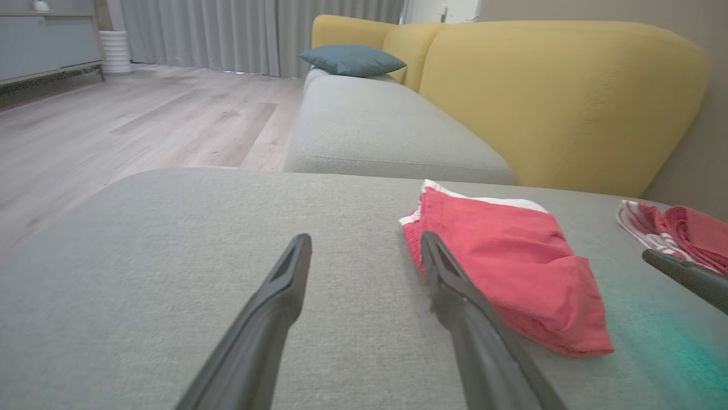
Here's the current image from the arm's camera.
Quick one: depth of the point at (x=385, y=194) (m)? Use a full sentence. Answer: The point at (x=385, y=194) lies at roughly 0.391 meters from the camera.
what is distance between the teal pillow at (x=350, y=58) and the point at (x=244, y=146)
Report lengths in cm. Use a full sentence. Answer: The segment joining the teal pillow at (x=350, y=58) and the point at (x=244, y=146) has a length of 75.0 centimeters.
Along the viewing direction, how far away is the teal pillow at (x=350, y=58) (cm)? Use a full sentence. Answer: Relative to the camera, the teal pillow at (x=350, y=58) sits at a depth of 152.4 centimeters.
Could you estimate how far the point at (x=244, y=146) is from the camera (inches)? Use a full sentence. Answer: From the viewpoint of this photo, the point at (x=244, y=146) is 55.6 inches away.
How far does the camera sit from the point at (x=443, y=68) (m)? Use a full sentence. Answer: The z-distance from the camera to the point at (x=443, y=68) is 1.233 meters.
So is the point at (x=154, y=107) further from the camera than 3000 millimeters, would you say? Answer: Nope.
